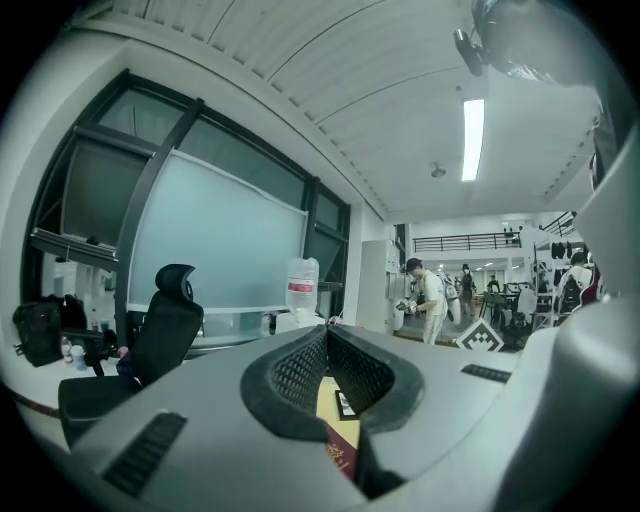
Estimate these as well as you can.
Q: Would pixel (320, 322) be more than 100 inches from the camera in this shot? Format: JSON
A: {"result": false}
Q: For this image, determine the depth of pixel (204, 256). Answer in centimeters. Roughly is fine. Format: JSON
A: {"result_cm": 105}
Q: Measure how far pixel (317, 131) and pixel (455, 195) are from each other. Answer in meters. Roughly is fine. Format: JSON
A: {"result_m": 2.64}
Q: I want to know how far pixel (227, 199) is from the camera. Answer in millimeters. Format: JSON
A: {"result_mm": 1194}
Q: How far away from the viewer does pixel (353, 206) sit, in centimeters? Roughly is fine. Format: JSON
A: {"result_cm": 267}
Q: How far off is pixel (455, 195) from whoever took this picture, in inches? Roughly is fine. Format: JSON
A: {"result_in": 85}
